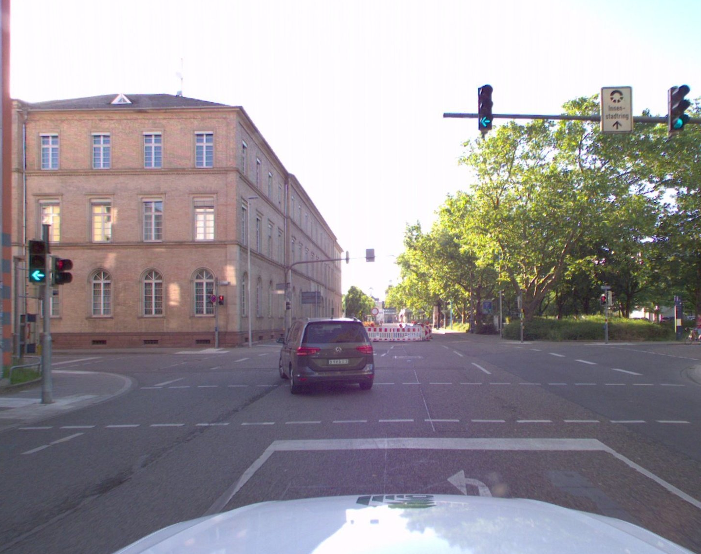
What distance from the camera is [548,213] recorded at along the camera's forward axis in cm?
2846

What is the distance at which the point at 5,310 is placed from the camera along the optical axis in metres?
10.9

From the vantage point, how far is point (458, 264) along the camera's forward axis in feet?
158

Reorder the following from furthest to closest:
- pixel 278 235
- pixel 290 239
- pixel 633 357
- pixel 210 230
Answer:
pixel 290 239
pixel 278 235
pixel 210 230
pixel 633 357

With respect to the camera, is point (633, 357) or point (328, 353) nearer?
point (328, 353)

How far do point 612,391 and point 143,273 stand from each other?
2570cm

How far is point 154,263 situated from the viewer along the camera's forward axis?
92.4 feet

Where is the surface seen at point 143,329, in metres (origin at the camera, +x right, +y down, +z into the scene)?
(-11.68, 3.03, 27.91)

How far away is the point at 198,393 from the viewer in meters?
10.4

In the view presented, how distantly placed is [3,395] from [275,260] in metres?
26.8

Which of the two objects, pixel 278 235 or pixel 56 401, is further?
pixel 278 235

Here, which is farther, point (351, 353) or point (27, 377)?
point (27, 377)

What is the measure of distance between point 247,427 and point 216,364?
433 inches

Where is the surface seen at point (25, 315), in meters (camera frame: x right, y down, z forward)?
(-8.42, 1.05, 13.03)

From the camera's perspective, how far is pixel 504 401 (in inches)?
328

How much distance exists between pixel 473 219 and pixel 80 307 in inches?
967

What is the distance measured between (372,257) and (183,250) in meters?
11.3

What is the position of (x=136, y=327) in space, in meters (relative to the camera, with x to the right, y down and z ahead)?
(-12.14, 2.94, 27.99)

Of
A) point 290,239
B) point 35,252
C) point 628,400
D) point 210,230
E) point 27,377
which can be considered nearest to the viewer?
point 628,400

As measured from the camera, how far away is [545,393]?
9.13 m

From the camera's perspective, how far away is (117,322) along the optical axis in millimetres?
28101

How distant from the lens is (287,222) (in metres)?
40.5

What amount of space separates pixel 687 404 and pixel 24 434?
10781 millimetres
